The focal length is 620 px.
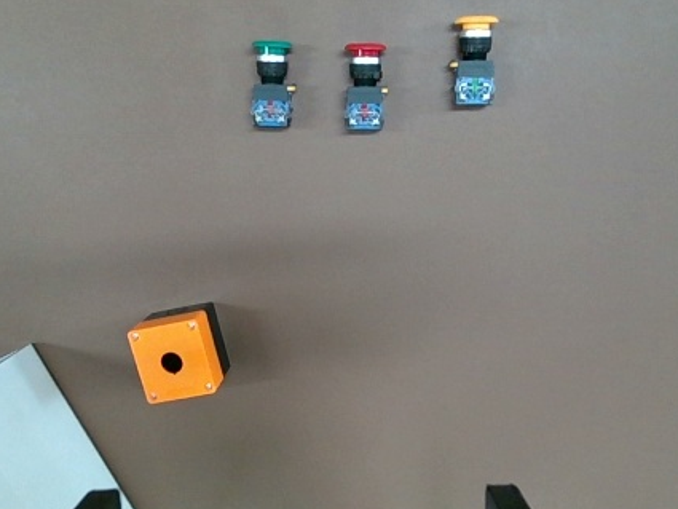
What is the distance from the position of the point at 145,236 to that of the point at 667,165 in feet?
1.71

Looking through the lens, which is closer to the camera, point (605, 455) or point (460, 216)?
point (460, 216)

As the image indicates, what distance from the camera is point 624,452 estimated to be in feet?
2.13

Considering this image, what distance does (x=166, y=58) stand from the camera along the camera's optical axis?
60.1cm

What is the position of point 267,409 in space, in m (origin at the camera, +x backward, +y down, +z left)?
(-0.669, 0.169, 0.078)

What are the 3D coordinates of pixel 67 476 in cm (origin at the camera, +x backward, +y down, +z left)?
(-62.3, 22.7, 27.7)

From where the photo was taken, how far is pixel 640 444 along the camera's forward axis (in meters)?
0.65

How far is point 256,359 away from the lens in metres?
0.66

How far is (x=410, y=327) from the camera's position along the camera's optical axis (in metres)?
0.64

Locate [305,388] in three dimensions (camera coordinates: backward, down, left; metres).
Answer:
(-0.660, 0.144, 0.036)

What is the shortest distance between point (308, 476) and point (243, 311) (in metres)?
0.20

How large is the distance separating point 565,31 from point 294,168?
283 millimetres

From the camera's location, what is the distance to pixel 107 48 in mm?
603

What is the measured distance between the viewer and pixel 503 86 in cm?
58.3

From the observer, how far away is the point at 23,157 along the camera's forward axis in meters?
0.63

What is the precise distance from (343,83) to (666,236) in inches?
13.71

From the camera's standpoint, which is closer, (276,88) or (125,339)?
(276,88)

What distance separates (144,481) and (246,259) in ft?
0.95

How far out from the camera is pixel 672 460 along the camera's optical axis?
64.8 centimetres

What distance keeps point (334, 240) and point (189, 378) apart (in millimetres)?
198

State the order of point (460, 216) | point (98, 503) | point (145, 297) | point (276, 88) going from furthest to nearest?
point (145, 297), point (460, 216), point (276, 88), point (98, 503)

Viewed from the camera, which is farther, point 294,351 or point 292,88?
point 294,351

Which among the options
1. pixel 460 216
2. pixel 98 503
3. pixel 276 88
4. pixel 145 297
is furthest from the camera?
pixel 145 297
